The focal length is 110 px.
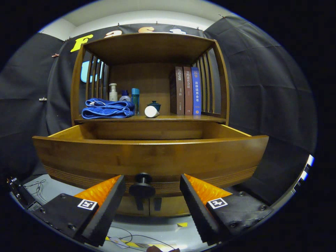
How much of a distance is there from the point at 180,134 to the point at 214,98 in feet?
0.715

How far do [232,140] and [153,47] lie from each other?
0.538 metres

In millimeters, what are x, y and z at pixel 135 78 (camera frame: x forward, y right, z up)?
(617, -190, 329)

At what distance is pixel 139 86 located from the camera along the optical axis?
62.9cm

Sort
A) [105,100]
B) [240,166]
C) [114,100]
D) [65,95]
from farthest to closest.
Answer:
[65,95], [114,100], [105,100], [240,166]

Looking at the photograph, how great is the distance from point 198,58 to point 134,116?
50.5cm

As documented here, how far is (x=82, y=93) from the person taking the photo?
80.4 centimetres

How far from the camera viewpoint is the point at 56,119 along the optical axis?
77.4cm

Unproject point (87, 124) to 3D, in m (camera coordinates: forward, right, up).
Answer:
(0.339, -0.287, 0.008)

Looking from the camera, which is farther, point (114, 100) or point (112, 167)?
point (114, 100)

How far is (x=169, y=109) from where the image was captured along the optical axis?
672 mm

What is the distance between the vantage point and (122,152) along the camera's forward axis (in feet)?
0.484

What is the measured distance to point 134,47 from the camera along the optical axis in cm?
38.8

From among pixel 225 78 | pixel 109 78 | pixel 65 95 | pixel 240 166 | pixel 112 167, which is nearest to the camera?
pixel 112 167

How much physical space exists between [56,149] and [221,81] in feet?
1.685

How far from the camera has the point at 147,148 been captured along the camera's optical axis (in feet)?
0.495

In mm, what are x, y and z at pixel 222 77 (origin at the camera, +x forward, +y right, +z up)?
(343, 201, 198)

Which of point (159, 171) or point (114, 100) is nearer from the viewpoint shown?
point (159, 171)

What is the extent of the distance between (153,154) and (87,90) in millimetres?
438

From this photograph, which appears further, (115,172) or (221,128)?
(221,128)

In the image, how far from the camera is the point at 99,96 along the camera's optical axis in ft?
1.667

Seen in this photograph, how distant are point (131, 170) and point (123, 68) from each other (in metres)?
0.695

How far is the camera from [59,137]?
0.612 feet
